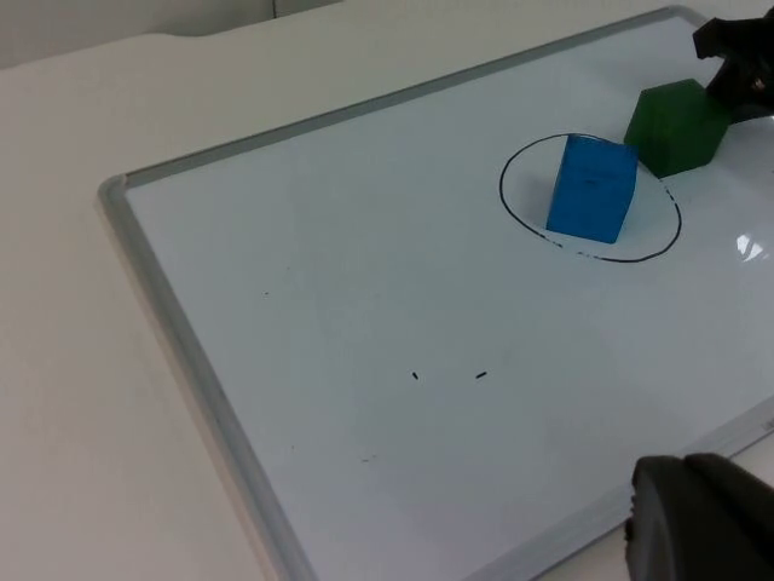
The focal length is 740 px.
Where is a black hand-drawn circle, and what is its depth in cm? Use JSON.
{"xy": [525, 224], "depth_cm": 54.2}
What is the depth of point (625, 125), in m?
0.622
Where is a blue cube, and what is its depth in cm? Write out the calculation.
Position in the image: (598, 172)
Edges: (583, 238), (605, 141)
Span in pixels = sqrt((605 - 583)^2 + (238 - 141)^2) = 99 px
True span: about 6.8 cm
Depth = focal length * true span / span in pixels = 740 * 6.8 / 99 = 50.8 cm
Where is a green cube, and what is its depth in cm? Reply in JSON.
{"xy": [679, 126], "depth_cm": 54.4}
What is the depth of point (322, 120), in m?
0.614
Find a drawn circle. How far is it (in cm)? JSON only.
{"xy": [651, 230], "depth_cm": 54.1}
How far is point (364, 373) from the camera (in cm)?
45.2
